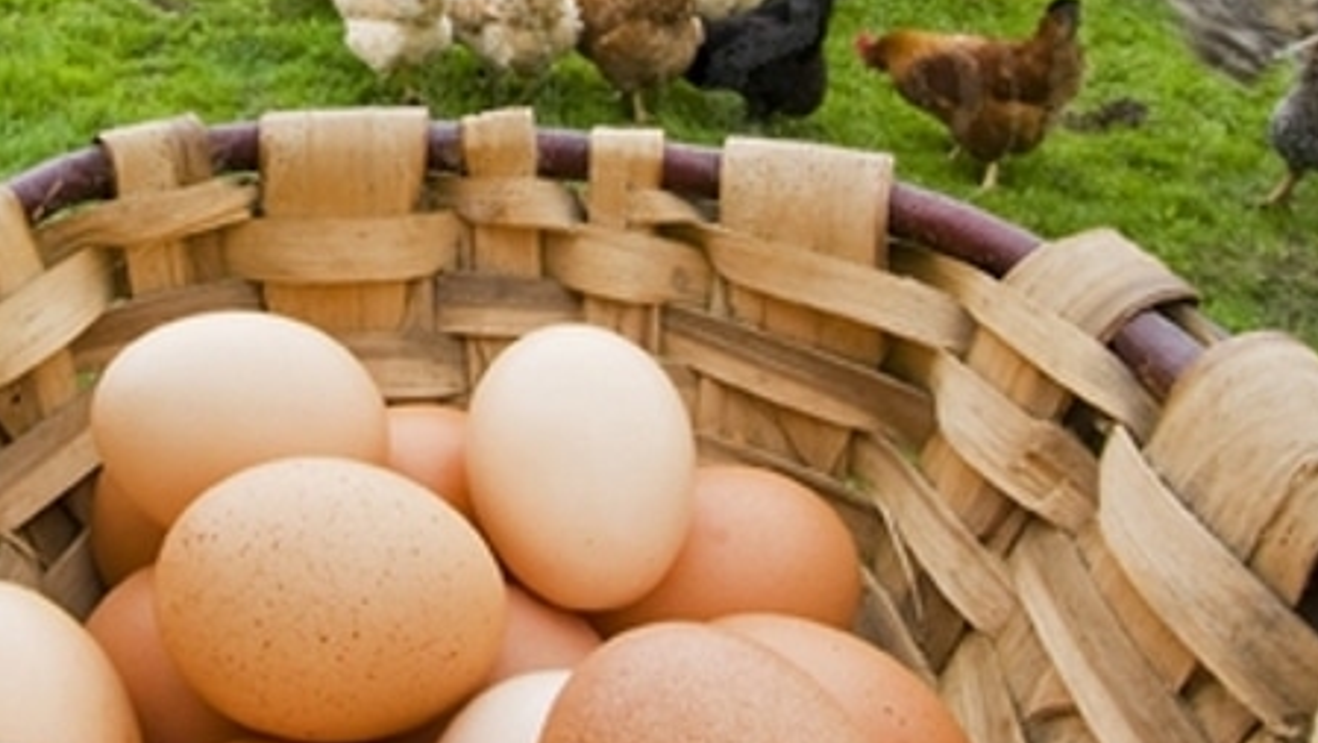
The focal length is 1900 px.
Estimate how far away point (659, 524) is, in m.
0.315
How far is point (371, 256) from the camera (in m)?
0.348
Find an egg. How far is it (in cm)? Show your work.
Location: (330, 600)
Edges: (154, 574), (500, 624)
Apparent size = sqrt((500 - 154)^2 + (624 - 574)^2) = 350 px
Real size ≈ 5.2 cm
Depth = focal length * real size / apparent size = 1900 * 5.2 / 350 = 28.2 cm
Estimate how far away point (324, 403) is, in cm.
32.0
